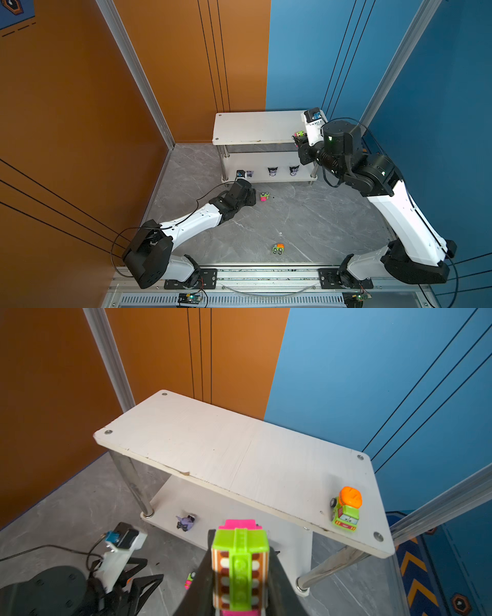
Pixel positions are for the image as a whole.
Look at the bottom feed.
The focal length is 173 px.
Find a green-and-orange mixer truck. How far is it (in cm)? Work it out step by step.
Pixel: (346, 507)
Edge pixels: (341, 527), (349, 487)
Size in the image = √((349 - 341)² + (527 - 487)²) = 41 px
Physical size ≈ 5.4 cm
Distance from the camera = focal length × physical size / size in the image = 173 × 5.4 / 41 = 22.8 cm
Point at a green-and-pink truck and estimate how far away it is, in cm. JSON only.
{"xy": [239, 564], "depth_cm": 6.5}
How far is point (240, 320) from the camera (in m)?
0.442
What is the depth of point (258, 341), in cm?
45.7
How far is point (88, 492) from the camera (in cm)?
60.4
